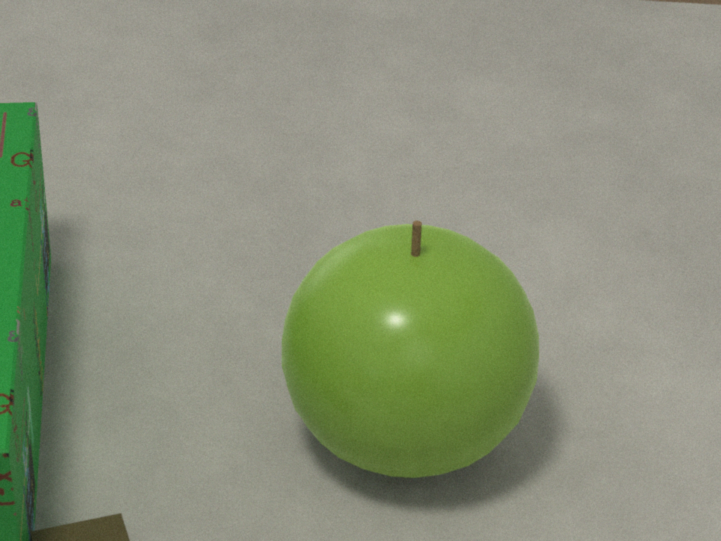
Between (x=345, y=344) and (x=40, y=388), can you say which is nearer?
(x=345, y=344)

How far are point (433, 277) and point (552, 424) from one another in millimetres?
78

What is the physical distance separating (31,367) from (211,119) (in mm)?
186

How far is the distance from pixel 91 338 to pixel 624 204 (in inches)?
7.57

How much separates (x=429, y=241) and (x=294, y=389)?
55 millimetres

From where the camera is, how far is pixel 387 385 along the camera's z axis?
47.4cm

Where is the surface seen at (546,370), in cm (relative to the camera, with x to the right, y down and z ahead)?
(5.7, 3.1, 55.5)

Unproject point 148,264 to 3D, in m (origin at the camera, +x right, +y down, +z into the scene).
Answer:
(-0.069, -0.002, 0.593)

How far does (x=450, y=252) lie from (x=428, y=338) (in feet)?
0.10

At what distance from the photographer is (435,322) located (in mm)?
474

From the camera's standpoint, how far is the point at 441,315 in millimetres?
476

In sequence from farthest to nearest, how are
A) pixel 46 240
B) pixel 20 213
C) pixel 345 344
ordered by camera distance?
pixel 46 240 → pixel 20 213 → pixel 345 344

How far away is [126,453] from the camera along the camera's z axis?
0.52 meters

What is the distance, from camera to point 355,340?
476 millimetres

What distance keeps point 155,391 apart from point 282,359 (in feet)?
0.18

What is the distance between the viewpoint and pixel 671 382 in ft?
1.81

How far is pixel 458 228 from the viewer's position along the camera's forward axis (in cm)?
61.5

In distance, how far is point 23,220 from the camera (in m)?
0.51

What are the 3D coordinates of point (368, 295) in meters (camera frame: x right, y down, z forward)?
(0.002, 0.007, 0.480)

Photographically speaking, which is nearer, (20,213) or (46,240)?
(20,213)

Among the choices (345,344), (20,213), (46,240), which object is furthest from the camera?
(46,240)

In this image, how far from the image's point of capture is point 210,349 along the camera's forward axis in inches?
21.99
